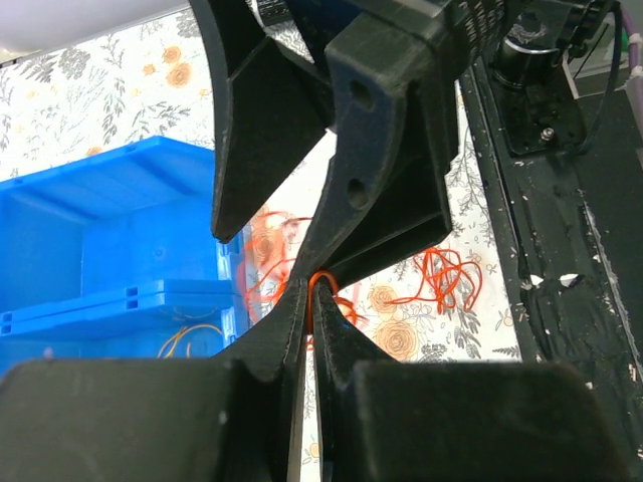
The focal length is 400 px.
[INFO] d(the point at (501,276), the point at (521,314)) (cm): 3.9
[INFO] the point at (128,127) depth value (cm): 53.2
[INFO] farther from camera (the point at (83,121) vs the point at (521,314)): point at (83,121)
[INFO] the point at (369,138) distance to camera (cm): 10.1
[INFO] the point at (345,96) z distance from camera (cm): 9.8
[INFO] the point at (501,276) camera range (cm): 36.9
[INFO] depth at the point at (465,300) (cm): 37.1
